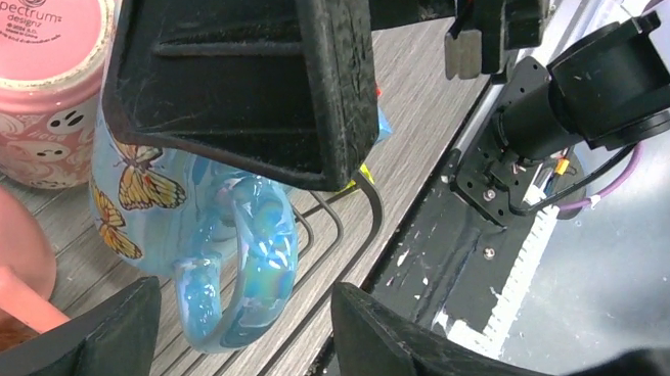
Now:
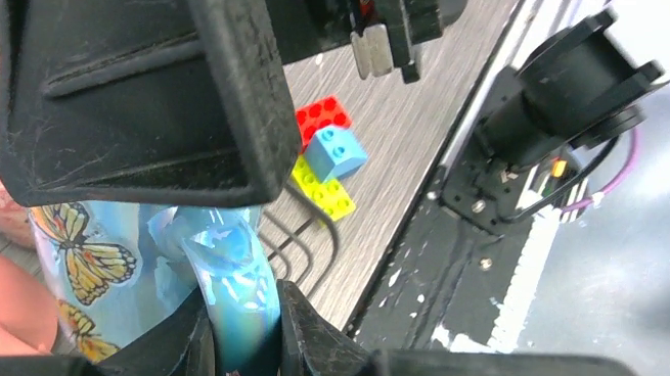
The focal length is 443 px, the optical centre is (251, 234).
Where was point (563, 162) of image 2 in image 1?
[566, 162]
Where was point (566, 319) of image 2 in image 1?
[554, 313]
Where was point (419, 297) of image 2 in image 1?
[424, 280]
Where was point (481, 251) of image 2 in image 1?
[486, 240]
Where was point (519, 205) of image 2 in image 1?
[525, 199]
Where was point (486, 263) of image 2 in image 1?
[489, 252]
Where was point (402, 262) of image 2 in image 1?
[411, 243]
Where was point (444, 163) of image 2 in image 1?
[459, 148]
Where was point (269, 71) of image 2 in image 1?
moved
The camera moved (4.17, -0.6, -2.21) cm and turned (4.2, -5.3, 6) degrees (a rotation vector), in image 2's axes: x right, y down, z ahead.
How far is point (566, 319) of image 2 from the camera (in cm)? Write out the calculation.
In image 1: (554, 313)
Lens distortion: small
With the camera's turn undone = (554, 313) rotated by (-4.2, 5.3, -6) degrees = (633, 317)
Shift in x = 633 - 566 = 67 px
Pixels from centre = 633 - 251 = 382 px
Depth = (focal length * move right - pixels from centre * move ahead) / shift = (443 * 4.17 - 382 * (-2.21)) / 67 = (1847.31 - (-844.22)) / 67 = 2691.53 / 67 = 40.2 cm
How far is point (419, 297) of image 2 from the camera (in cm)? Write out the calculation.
In image 1: (424, 280)
Lens distortion: small
With the camera's turn undone = (424, 280) rotated by (-4.2, 5.3, -6) degrees = (481, 294)
Shift in x = 481 - 419 = 62 px
Pixels from centre = 481 - 251 = 230 px
Depth = (focal length * move right - pixels from centre * move ahead) / shift = (443 * 4.17 - 230 * (-2.21)) / 62 = (1847.31 - (-508.3)) / 62 = 2355.61 / 62 = 38.0 cm
